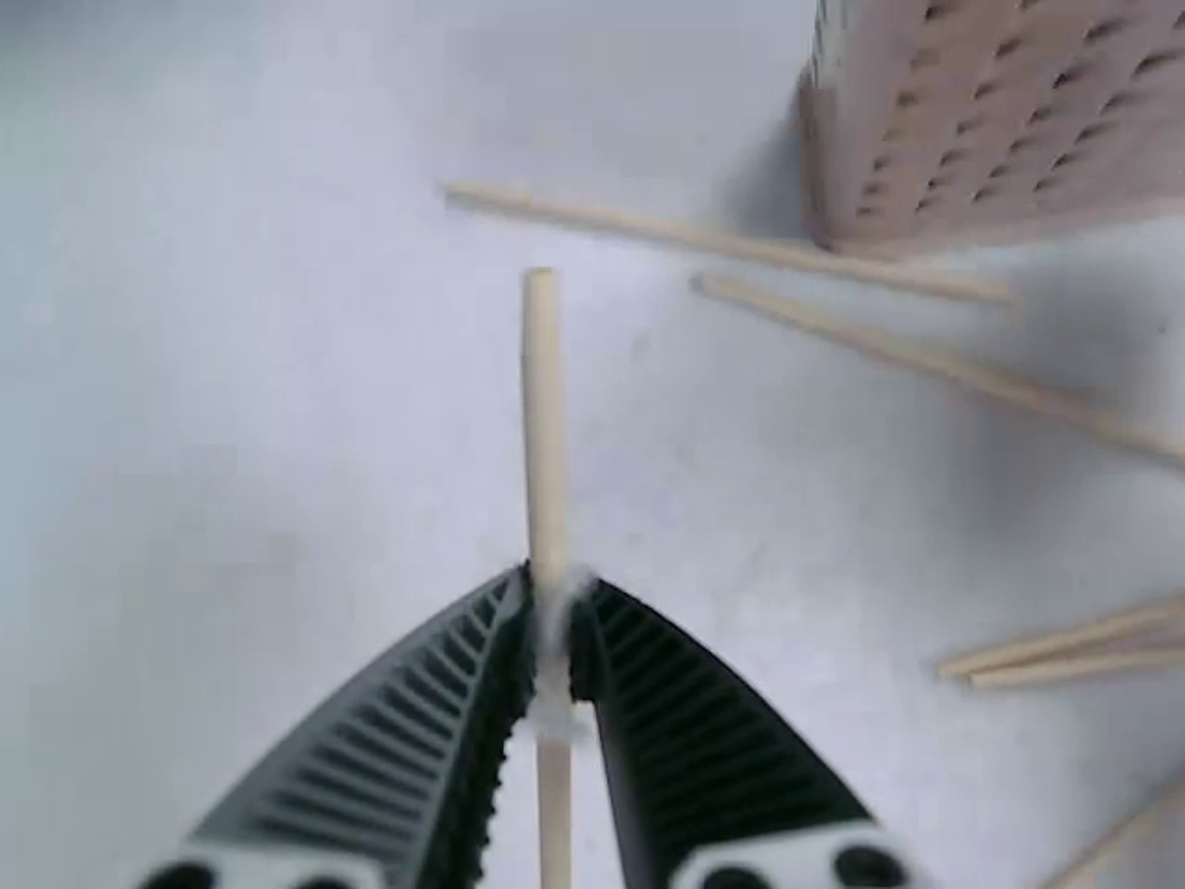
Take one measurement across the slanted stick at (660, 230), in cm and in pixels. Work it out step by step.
Physical span ≈ 19.7 cm
Opposite edges: (442, 189), (1015, 297)
Span in the image = √((1015 − 442)² + (297 − 189)²) = 583 px
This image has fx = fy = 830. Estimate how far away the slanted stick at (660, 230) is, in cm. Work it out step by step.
Depth = focal length × physical span ÷ span in the image = 830 × 19.7 ÷ 583 = 28.0 cm
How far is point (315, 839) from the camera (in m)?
0.079
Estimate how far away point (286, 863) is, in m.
0.074
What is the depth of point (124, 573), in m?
0.316
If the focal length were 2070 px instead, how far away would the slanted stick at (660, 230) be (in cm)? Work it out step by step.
Depth = focal length × physical span ÷ span in the image = 2070 × 19.7 ÷ 583 = 69.9 cm
